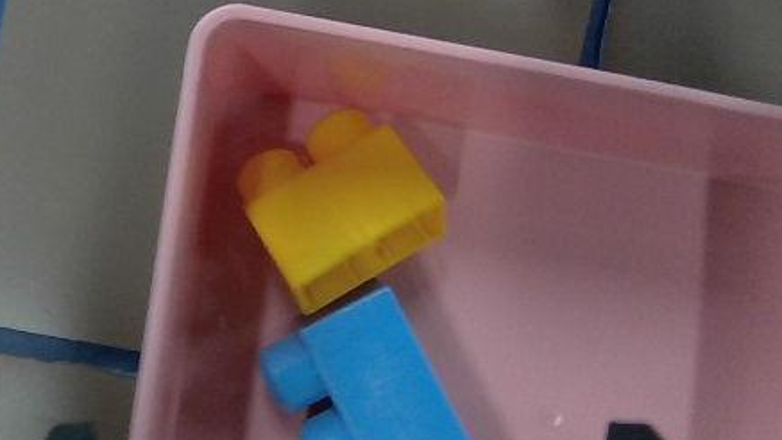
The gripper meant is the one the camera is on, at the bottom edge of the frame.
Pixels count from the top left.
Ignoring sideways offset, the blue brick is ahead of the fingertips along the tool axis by 136 mm.
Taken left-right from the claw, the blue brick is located 22 mm right.
